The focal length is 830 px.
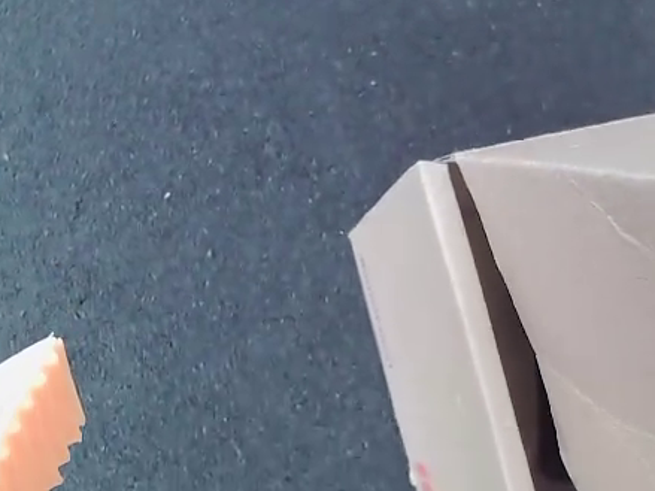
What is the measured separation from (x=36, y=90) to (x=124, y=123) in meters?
0.034

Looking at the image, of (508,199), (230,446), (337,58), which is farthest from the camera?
(337,58)

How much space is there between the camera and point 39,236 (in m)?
0.242

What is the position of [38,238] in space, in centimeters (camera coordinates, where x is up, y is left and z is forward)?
(0.2, 9.1, 24.1)

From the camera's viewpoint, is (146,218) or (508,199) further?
(146,218)

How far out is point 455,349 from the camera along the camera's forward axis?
0.597ft

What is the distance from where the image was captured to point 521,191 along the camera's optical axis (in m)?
0.166

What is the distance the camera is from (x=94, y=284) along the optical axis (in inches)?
9.52

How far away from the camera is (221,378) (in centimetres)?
24.3

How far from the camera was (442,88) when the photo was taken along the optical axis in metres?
0.269

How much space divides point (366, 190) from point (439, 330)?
79 millimetres

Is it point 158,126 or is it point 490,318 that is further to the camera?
point 158,126

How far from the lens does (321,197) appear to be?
25.7 centimetres

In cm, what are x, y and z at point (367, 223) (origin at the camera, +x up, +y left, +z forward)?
(0.6, -1.2, 23.7)

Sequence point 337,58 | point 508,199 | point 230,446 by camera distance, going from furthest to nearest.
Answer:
point 337,58 > point 230,446 > point 508,199

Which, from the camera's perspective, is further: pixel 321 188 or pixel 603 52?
pixel 603 52

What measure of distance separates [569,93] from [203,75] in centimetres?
12.6

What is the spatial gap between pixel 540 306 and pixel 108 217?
0.137m

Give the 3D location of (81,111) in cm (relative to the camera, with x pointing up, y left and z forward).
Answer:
(4.2, 8.0, 25.0)

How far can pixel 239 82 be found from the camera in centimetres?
25.9

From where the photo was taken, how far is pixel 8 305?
9.31 inches

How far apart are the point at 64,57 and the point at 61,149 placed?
32 millimetres

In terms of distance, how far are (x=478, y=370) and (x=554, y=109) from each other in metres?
0.135
